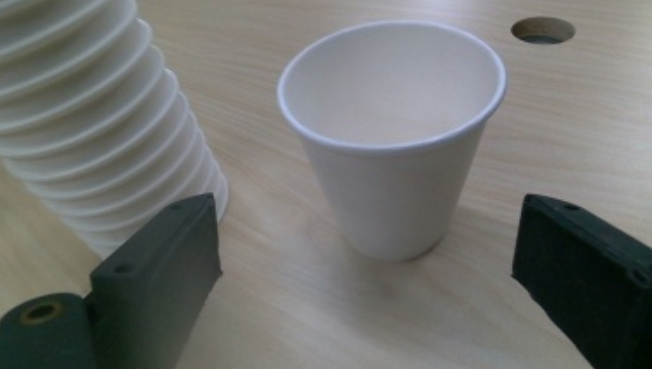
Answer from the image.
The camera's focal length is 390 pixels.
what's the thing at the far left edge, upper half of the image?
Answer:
It's a stack of nested white paper cups.
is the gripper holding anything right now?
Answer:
No, the gripper is open and isn't holding anything.
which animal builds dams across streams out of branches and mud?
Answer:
Beavers build dams out of branches and mud.
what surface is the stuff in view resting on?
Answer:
The cups are resting on a light wood-grain tabletop.
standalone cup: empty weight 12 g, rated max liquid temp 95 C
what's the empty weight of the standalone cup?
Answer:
The standalone cup weighs 12 g empty.
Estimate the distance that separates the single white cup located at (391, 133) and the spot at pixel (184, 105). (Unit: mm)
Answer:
111 mm
